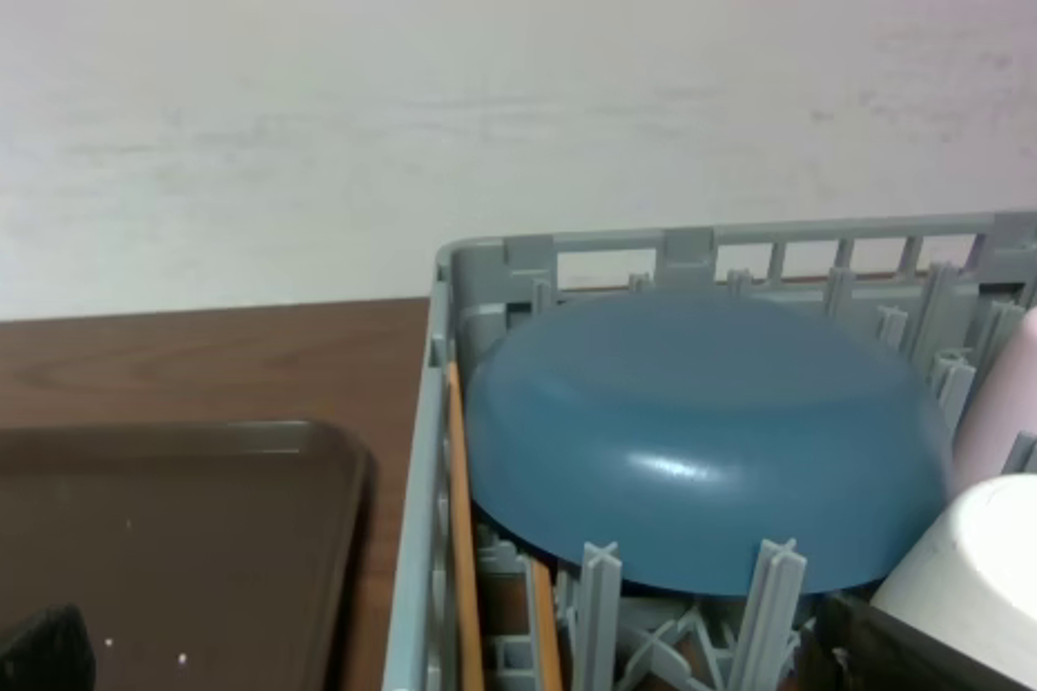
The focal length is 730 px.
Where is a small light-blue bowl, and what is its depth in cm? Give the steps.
Pixel: (696, 426)
Edges: (470, 434), (949, 455)
Size in pixels = sqrt((949 - 470)**2 + (455 - 434)**2) = 479 px
Physical size ~ 17.0 cm
Distance from the camera = focal length * physical size / size in pixels = 730 * 17.0 / 479 = 25.9 cm
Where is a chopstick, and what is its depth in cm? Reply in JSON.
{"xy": [464, 549], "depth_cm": 26.0}
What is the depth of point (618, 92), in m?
0.538
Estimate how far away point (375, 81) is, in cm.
53.7
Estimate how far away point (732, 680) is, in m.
0.243
